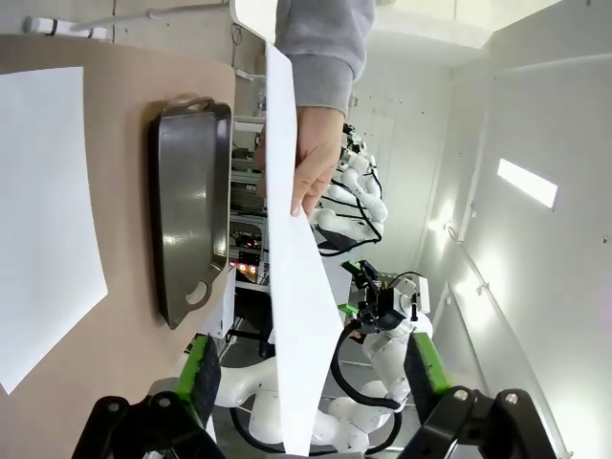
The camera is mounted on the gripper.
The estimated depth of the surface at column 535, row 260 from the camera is 2.2 m.
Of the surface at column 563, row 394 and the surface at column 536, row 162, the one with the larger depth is the surface at column 536, row 162.
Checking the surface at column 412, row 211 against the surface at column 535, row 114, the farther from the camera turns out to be the surface at column 412, row 211.
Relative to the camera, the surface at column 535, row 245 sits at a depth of 2.2 m.
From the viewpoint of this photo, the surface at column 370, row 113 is 5.1 m away.
